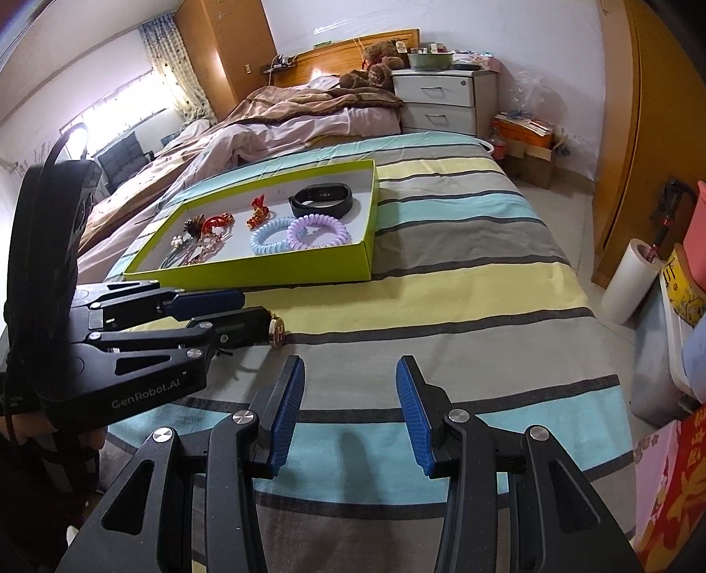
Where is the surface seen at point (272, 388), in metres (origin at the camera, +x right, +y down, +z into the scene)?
(-0.029, 0.037, 0.093)

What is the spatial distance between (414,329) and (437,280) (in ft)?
0.139

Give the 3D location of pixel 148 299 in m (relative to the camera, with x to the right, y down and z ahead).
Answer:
(-0.129, 0.007, 0.141)

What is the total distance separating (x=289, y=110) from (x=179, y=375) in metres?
1.178

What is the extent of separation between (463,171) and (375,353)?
0.806ft

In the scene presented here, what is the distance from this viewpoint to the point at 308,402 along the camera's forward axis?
0.468ft

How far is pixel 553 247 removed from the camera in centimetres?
18.2

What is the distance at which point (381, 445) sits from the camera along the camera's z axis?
11.9 centimetres

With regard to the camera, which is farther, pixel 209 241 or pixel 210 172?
pixel 210 172

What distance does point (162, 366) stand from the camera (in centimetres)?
8.6

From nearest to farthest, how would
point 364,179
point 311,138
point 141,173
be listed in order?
point 364,179 < point 311,138 < point 141,173

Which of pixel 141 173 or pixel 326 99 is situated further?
pixel 141 173

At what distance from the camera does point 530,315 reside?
14.8 centimetres

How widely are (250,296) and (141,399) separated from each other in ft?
0.460

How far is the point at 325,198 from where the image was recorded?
0.285 metres

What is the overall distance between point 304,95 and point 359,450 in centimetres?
154.4

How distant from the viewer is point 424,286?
0.184 meters

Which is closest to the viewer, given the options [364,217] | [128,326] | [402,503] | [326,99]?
[402,503]

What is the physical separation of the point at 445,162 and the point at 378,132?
96.4 cm

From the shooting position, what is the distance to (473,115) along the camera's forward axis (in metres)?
0.939

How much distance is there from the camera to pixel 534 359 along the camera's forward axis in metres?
0.129

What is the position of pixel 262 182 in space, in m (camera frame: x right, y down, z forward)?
(-0.110, -0.127, 0.308)
